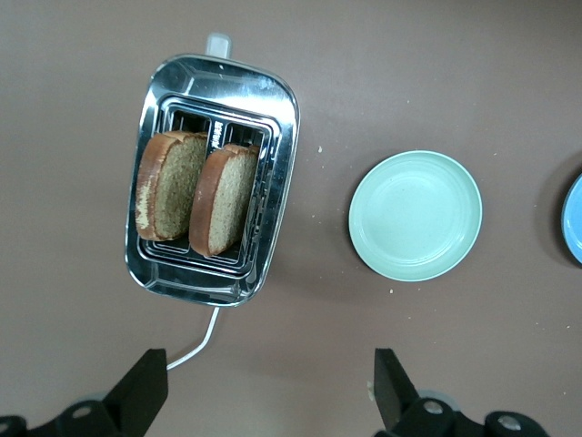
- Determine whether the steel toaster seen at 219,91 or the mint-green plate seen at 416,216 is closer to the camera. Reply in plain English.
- Pretty sure it's the steel toaster.
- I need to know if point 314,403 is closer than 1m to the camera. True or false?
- True.
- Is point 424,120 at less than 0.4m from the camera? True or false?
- False.
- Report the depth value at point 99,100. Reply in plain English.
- Roughly 0.501m from the viewpoint.
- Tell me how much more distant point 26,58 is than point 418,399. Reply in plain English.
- 0.377m more distance.
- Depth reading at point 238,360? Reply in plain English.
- Point 238,360 sits about 0.594m away.
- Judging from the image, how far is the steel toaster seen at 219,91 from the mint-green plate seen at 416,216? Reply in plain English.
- Close to 0.350m.
